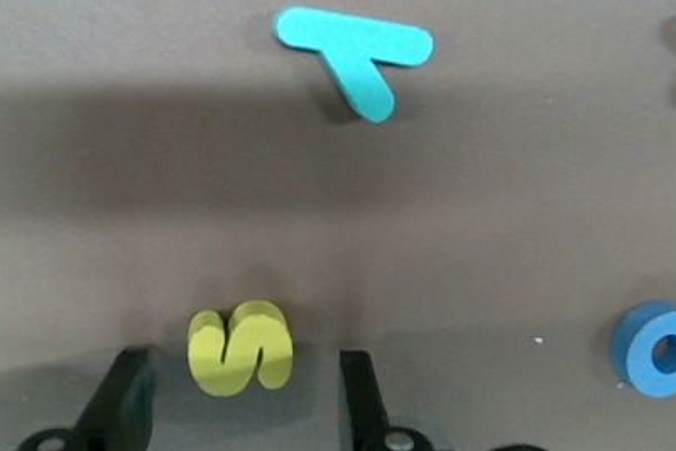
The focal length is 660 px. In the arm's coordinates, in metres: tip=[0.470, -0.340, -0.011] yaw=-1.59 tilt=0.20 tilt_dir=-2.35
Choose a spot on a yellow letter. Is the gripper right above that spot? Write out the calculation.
Yellow letter: pixel (220, 364)
Where the gripper would land: (242, 386)
Gap right in the image ≈ -0.005 m
Gap up in the image ≈ 0.013 m
Image right, in the arm's axes = (cos(yaw), sin(yaw)) = (cos(-1.59), sin(-1.59)) = (-0.019, -1.000)
Image up, in the arm's axes = (-sin(yaw), cos(yaw)) = (1.000, -0.019)
Move = gap right × image right + gap up × image up = -0.005 × (-0.019, -1.000) + 0.013 × (1.000, -0.019) = (0.013, 0.005) m
Target = tip + move = (0.470, -0.340) + (0.013, 0.005) = (0.483, -0.335) m
Distance to move = √(0.013² + 0.005²) = 0.014 m
Lined up (within 0.02 m)? 0.014 < 0.02, so yes
